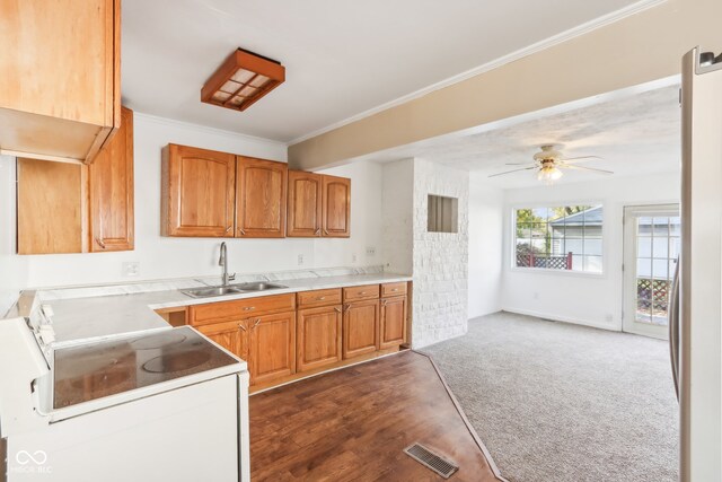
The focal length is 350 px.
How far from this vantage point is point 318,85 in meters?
2.42

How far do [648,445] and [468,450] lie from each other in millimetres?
1250

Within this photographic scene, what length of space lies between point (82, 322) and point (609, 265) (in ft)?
20.8

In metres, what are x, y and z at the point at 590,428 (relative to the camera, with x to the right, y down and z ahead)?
(1.68, 1.37, 2.53)

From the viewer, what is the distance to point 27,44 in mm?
866

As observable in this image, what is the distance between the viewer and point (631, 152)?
3.88 meters

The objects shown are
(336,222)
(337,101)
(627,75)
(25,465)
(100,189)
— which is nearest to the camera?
(25,465)

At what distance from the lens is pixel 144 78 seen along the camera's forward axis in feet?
7.63

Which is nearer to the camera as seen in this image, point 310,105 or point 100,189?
point 100,189

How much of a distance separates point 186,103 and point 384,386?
2.94 meters

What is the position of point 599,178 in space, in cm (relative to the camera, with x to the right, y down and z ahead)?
(369, -96, 535)

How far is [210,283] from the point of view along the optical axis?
3293mm

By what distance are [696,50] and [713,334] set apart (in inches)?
25.6

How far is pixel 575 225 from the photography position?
5758 mm

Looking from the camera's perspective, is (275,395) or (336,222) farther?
(336,222)

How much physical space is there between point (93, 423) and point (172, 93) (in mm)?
2321

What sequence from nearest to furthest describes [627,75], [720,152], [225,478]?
[720,152], [225,478], [627,75]

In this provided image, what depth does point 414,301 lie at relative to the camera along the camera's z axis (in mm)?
4250

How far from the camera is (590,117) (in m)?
2.78

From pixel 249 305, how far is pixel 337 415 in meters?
1.13

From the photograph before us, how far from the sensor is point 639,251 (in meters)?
5.12

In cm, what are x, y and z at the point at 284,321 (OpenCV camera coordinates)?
(-69, 73, 314)

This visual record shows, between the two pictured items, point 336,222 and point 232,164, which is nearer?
point 232,164
